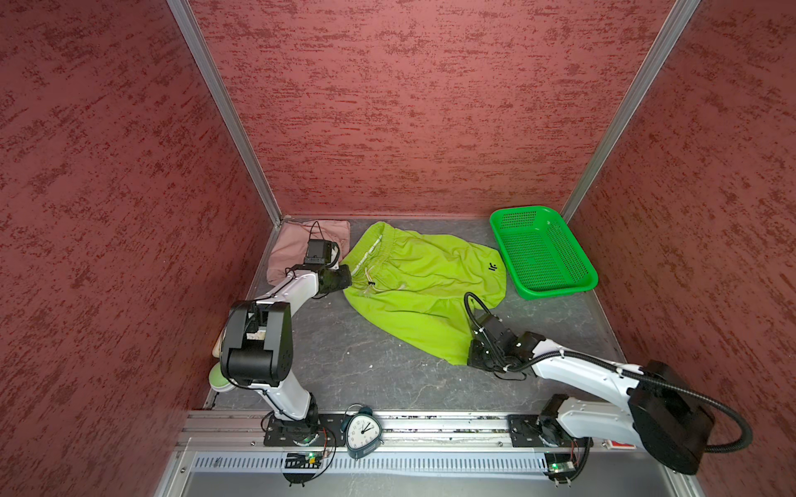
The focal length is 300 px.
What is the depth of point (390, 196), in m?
1.182
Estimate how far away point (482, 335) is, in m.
0.677
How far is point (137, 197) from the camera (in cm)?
62.2
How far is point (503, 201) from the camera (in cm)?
120.8
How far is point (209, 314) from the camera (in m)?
0.854
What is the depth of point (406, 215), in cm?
127.2
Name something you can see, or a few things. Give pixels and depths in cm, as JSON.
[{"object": "green plastic basket", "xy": [542, 258], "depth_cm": 110.7}]
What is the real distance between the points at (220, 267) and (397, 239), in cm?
58.4
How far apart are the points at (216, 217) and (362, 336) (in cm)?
55.6
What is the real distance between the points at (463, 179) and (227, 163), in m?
0.793
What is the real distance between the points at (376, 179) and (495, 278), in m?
0.560
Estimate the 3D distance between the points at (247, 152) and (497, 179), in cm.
88.0
